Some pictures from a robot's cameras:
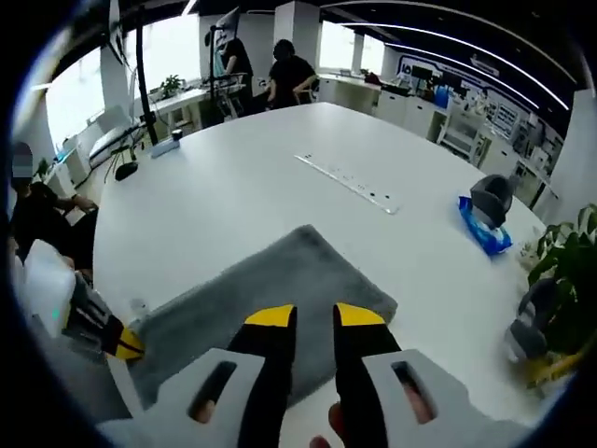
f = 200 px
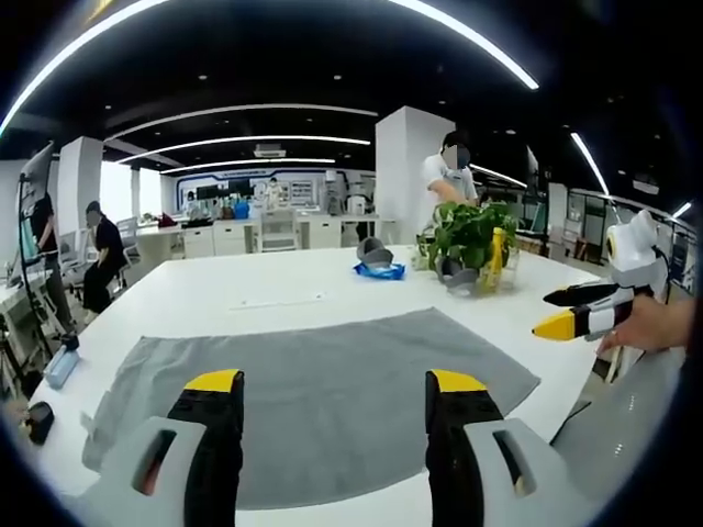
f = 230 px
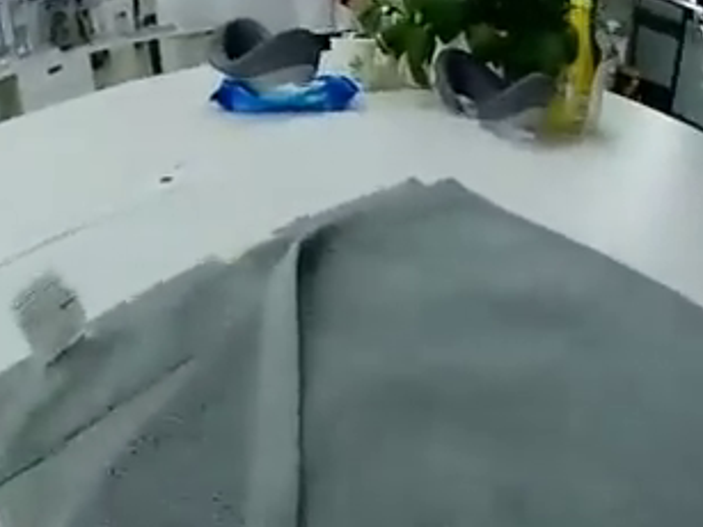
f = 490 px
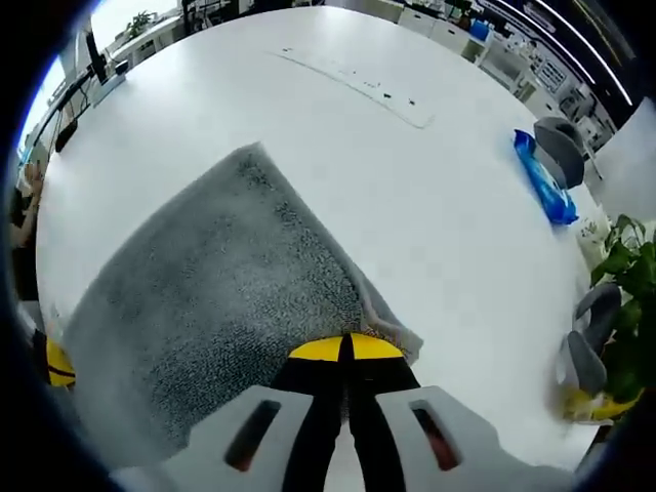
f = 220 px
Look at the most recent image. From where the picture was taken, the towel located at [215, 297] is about 11 cm away.
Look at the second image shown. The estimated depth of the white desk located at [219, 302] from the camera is 57 cm.
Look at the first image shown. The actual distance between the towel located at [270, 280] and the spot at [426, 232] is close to 29 cm.
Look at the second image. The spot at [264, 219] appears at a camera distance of 271 cm.
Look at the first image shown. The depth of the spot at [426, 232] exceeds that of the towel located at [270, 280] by 9 cm.
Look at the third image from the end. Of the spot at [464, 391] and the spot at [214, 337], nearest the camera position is the spot at [464, 391].
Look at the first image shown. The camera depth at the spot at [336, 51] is 396 cm.
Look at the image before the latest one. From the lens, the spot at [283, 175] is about 38 cm away.
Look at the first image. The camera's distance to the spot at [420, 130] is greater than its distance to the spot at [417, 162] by 148 cm.
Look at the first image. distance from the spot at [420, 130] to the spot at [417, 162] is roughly 204 cm
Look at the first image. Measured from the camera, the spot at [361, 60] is 443 cm away.
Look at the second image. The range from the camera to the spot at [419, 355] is 38 cm.
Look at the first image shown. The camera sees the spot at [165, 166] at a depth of 46 cm.
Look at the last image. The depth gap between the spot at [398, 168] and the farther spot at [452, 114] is 6 cm.
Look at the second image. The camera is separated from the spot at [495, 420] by 6 cm.
